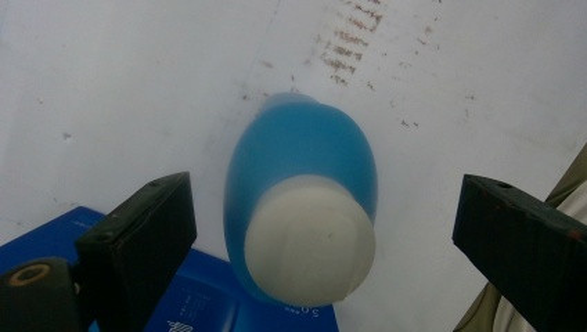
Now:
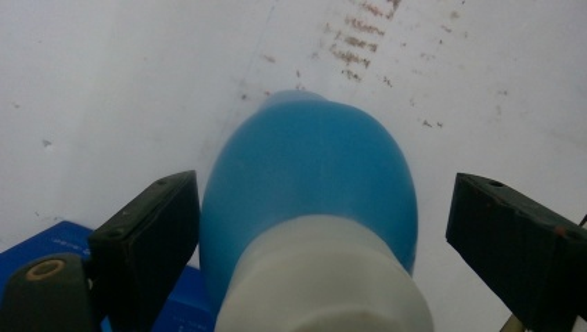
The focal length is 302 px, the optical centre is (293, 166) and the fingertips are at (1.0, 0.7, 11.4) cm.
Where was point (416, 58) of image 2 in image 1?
[395, 66]
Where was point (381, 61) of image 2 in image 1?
[365, 68]
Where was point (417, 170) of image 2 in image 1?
[396, 165]
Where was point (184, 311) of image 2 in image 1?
[191, 285]
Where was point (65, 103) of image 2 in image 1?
[85, 100]
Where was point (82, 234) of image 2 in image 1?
[96, 218]
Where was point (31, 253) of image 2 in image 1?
[49, 235]
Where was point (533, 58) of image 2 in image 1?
[496, 68]
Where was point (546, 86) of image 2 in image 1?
[507, 92]
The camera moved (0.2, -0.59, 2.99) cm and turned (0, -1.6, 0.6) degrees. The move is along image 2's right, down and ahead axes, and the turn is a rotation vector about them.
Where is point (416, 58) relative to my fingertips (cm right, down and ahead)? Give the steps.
In image 1: (395, 66)
Lens distortion: small
With the camera's turn undone = (395, 66) rotated by (0, 1.6, -0.6) degrees = (403, 64)
Parallax in x = 403 − 416 = -13 px
Pixels from centre = 403 − 293 = 110 px
Depth = (focal length × move right − pixels from centre × move ahead) ÷ parallax = (302 × 0.2 − 110 × 2.99) ÷ (-13) = (60.4 − 328.9) ÷ (-13) = -268.5 ÷ (-13) = 20.7 cm
Right of the camera = (x − centre x) × depth ÷ focal length = (416 − 293) × 20.7 ÷ 302 = 8.4 cm
Down from the camera = (y − centre y) × depth ÷ focal length = (58 − 166) × 20.7 ÷ 302 = -7.4 cm
Offset = (right, down, depth) − fingertips = (8.4, -7.4, 20.7) − (1.0, 0.7, 11.4) = (7.4, -8.1, 9.3) cm
Between the fingers? no
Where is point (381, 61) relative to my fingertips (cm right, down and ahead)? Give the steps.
In image 1: (365, 68)
Lens distortion: small
With the camera's turn undone = (365, 68) rotated by (0, 1.6, -0.6) degrees = (373, 67)
Parallax in x = 373 − 381 = -8 px, too small to triangulate
Depth by eye ≈ 21.3 cm
Right of the camera = (x − centre x) × depth ÷ focal length = (381 − 293) × 21.3 ÷ 302 = 6.2 cm
Down from the camera = (y − centre y) × depth ÷ focal length = (61 − 166) × 21.3 ÷ 302 = -7.4 cm
Offset = (right, down, depth) − fingertips = (6.2, -7.4, 21.3) − (1.0, 0.7, 11.4) = (5.2, -8.1, 9.9) cm
Between the fingers? no
